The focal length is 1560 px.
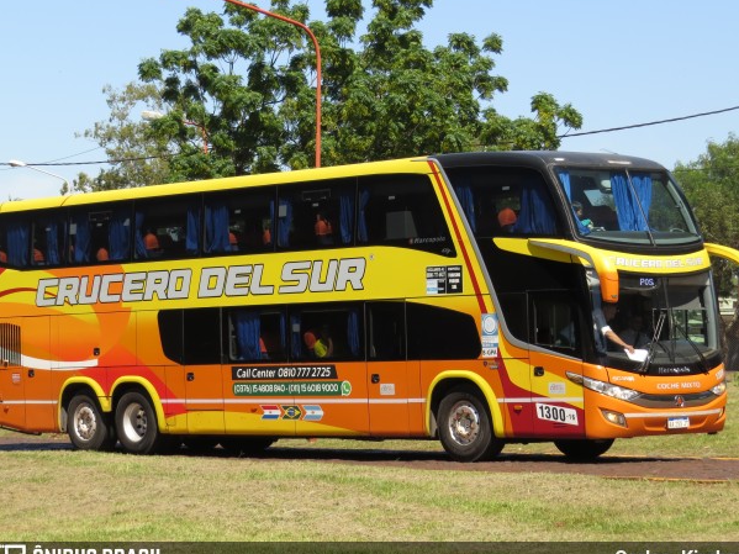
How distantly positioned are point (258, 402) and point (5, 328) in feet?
21.4

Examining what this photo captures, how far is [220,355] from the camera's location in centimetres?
2533

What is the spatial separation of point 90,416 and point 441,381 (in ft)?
25.5

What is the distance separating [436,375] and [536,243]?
103 inches

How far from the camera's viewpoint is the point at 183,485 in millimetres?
18476

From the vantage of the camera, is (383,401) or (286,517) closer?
(286,517)

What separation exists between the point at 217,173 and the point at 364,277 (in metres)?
23.5

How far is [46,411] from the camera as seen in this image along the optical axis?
28109mm

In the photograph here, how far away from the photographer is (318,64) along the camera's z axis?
34.8m

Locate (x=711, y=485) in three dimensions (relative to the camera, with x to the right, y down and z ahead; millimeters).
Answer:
(3745, 2285, 17106)

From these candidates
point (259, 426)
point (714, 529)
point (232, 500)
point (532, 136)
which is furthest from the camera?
point (532, 136)

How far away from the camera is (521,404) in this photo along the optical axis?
21581 mm

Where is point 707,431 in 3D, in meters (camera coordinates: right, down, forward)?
(4.67, 2.13, 21.57)

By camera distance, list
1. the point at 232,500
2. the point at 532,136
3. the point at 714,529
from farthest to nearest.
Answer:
the point at 532,136, the point at 232,500, the point at 714,529

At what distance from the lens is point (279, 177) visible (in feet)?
80.6

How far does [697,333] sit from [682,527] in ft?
25.0

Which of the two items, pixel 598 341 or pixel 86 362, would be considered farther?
pixel 86 362

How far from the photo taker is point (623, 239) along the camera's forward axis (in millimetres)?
21137

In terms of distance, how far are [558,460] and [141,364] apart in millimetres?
7639

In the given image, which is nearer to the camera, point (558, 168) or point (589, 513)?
point (589, 513)

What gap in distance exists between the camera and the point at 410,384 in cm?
2285

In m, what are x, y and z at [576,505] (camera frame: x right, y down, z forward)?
(2.09, 2.30, 15.73)

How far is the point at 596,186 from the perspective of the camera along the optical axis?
851 inches
